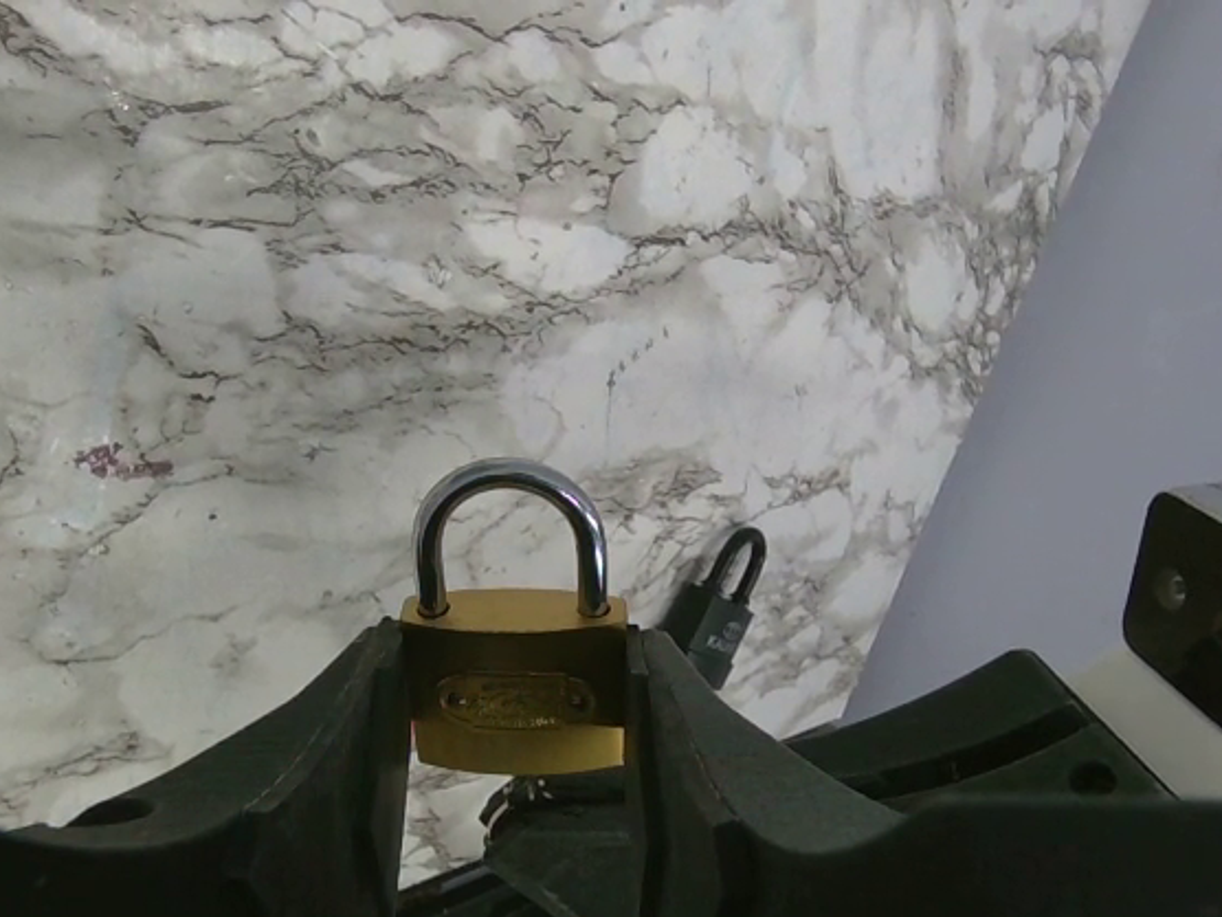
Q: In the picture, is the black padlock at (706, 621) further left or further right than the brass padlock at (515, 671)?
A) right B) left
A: A
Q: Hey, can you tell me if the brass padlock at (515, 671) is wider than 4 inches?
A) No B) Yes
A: A
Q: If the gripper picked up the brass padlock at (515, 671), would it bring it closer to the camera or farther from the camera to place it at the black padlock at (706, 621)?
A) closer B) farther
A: B
